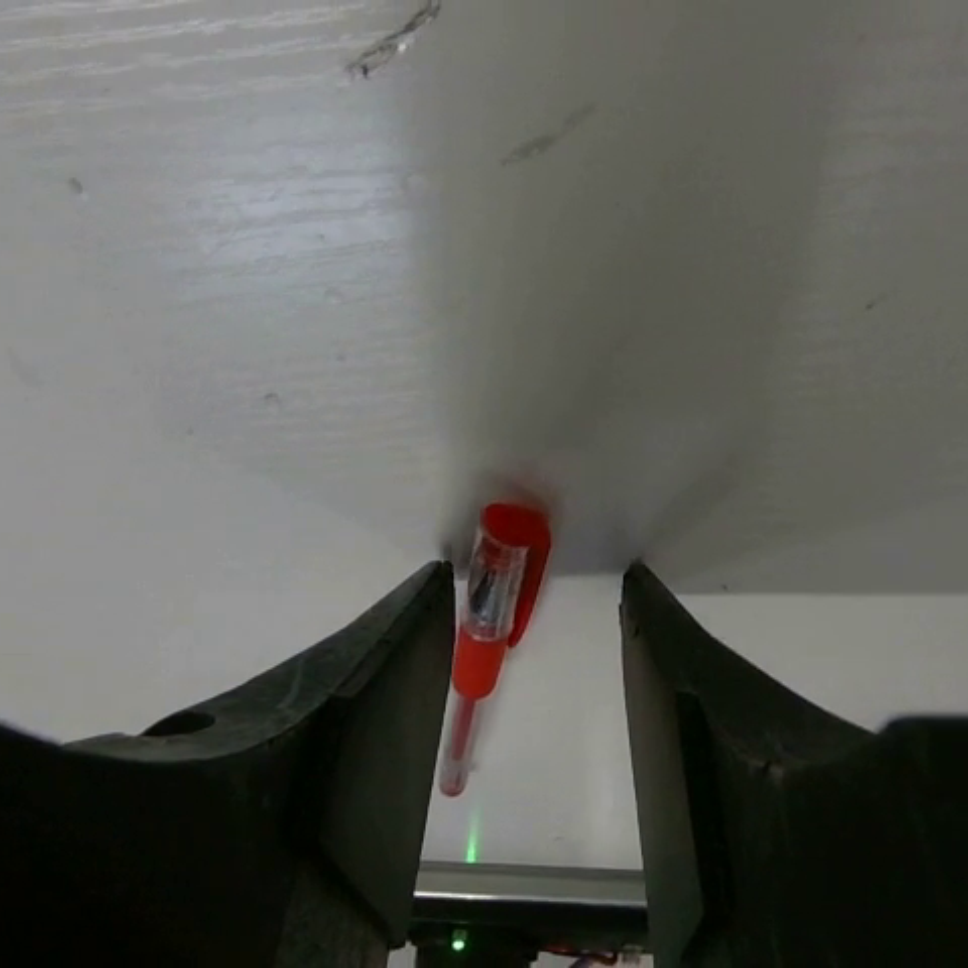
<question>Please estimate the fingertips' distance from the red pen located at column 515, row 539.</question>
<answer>19 mm</answer>
